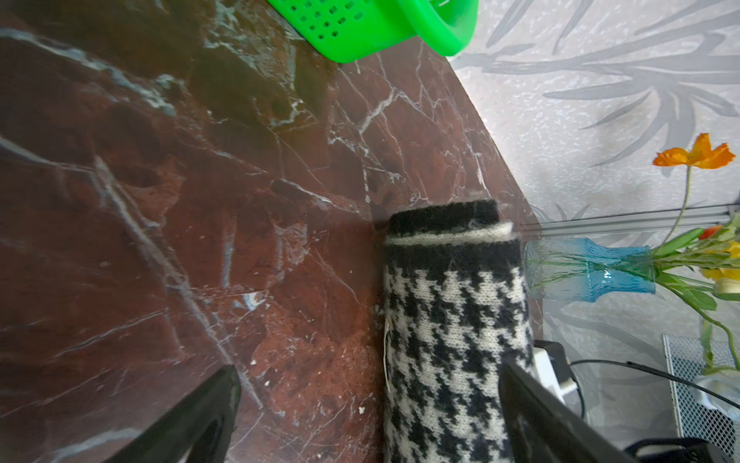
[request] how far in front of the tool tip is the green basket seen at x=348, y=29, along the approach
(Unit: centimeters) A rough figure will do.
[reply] 14
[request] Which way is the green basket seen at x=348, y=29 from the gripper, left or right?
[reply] left
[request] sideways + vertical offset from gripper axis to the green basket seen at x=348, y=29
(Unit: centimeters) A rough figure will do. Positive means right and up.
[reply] -1, 12
